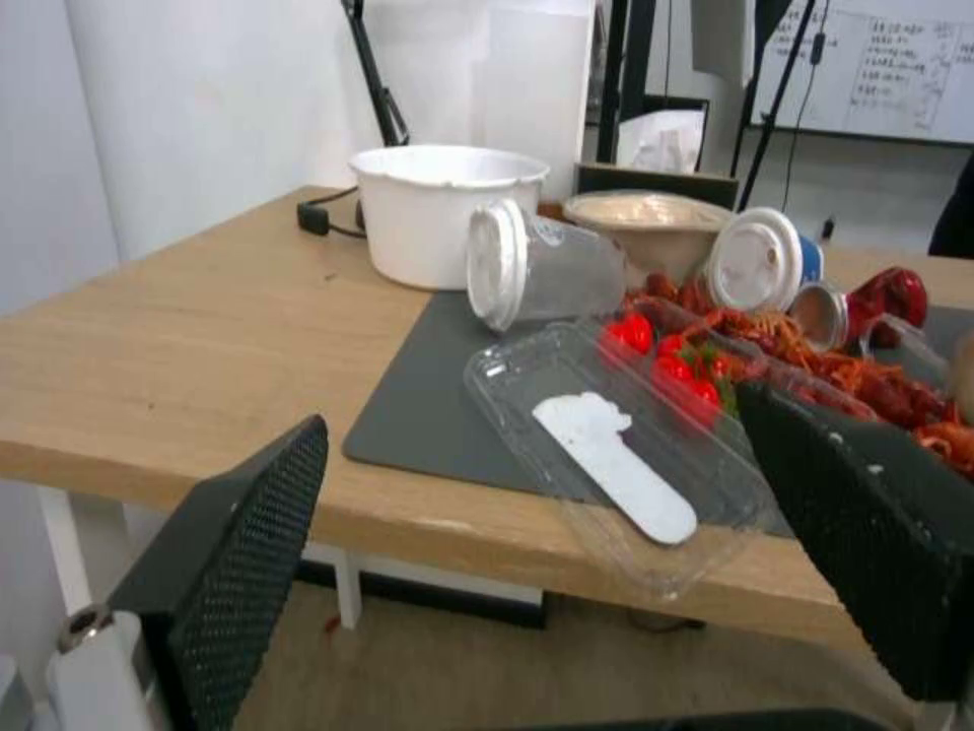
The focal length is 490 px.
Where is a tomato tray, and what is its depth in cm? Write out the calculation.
Pixel: (628, 448)
Endpoints: (543, 330), (721, 562)
Apparent size = sqrt((721 - 543)**2 + (562 - 330)**2) = 292 px
Real size ~ 19.0 cm
Depth = focal length * real size / apparent size = 490 * 19.0 / 292 = 31.9 cm
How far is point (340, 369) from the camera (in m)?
0.380
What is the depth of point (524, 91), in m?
0.739
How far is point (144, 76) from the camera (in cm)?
85.5
